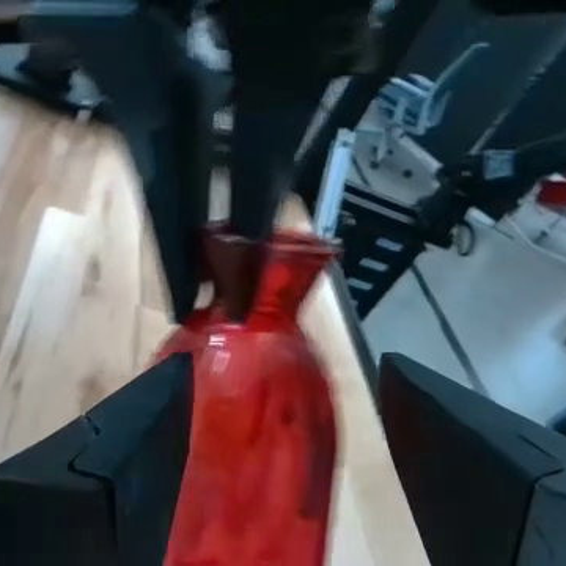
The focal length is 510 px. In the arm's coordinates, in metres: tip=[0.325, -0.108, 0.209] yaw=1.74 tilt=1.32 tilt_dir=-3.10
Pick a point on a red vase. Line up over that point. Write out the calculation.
Red vase: at (260, 469)
Going straight down, the gripper lands at: (246, 441)
Error right in the picture ≈ 0.006 m
Error up in the picture ≈ -0.002 m
Picture right, in the arm's axes = (cos(yaw), sin(yaw)) = (cos(1.74), sin(1.74)) = (-0.168, 0.986)
Picture up, in the arm's axes = (-sin(yaw), cos(yaw)) = (-0.986, -0.168)
Move = error right × picture right + error up × picture up = 0.006 × (-0.168, 0.986) + (-0.002) × (-0.986, -0.168) = (0.001, 0.006) m
New position = tip + move = (0.325, -0.108) + (0.001, 0.006) = (0.326, -0.102) m
Distance to move = √(0.001² + 0.006²) = 0.006 m
Lined up before moving (within 0.02 m)? 0.006 < 0.02, so yes
